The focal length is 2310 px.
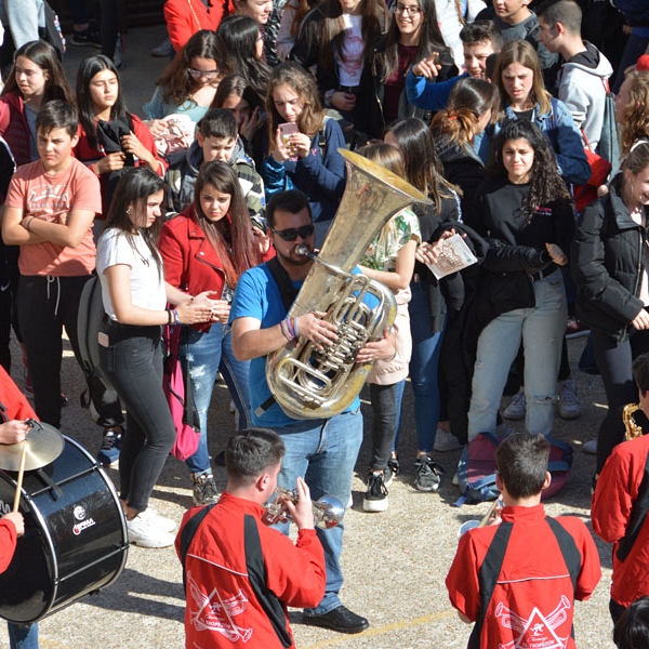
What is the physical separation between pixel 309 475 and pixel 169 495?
97.6 inches

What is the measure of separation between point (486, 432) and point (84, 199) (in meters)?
2.39

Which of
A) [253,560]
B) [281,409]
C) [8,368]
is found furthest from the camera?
[8,368]

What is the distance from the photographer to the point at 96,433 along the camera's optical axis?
13.1 metres

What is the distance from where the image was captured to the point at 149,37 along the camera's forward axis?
2344cm

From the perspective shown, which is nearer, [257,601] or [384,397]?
[257,601]

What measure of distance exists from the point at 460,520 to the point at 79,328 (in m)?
2.09

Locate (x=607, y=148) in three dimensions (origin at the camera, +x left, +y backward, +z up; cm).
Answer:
(-172, -1408, 107)

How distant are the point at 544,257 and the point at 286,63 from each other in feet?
7.05

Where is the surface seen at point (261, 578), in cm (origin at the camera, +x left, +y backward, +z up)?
(20, -712, -78)

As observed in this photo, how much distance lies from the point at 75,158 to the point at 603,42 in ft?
21.9

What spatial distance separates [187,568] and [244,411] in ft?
14.4

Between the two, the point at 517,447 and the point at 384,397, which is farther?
the point at 384,397

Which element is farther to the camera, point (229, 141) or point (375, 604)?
point (229, 141)

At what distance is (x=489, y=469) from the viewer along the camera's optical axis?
11711 mm

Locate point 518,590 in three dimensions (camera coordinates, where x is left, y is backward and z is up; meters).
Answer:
(-0.59, -7.03, -0.81)

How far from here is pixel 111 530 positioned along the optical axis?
28.6 ft

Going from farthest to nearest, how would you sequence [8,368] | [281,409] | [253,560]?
[8,368] → [281,409] → [253,560]

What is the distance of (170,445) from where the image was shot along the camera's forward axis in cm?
1084

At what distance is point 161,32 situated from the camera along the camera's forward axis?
77.3 ft

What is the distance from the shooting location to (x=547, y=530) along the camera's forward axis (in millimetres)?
7160

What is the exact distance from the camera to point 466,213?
1184 cm

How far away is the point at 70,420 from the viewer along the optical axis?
44.0ft
